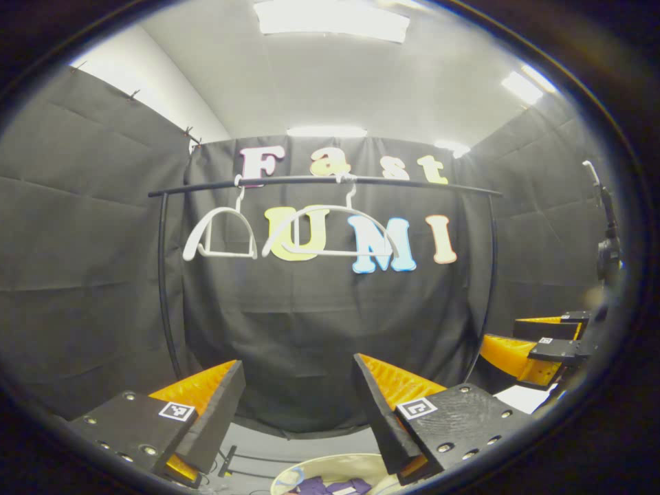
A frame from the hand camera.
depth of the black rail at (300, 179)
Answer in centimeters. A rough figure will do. Roughly 42cm.
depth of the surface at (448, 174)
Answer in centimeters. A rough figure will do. Roughly 122cm.
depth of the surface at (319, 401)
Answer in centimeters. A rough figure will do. Roughly 87cm.
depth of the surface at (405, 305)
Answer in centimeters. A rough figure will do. Roughly 98cm.
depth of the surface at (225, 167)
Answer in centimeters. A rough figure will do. Roughly 110cm.
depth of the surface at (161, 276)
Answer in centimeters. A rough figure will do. Roughly 39cm.
